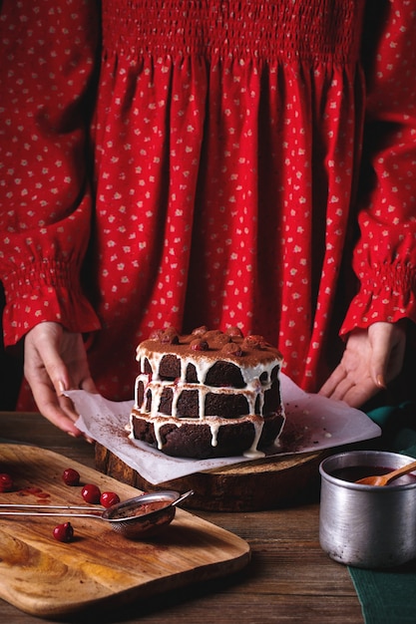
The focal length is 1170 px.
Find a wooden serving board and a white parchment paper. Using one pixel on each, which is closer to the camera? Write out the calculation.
Wooden serving board: at (230, 480), depth ≈ 119.5 cm
White parchment paper: at (294, 437), depth ≈ 132.7 cm
Compare the depths: 119.5 < 132.7
Answer: wooden serving board
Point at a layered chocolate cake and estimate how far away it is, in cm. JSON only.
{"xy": [207, 393], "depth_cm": 126.6}
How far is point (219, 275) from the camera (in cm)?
154.7
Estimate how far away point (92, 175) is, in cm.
156.2
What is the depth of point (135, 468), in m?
1.225
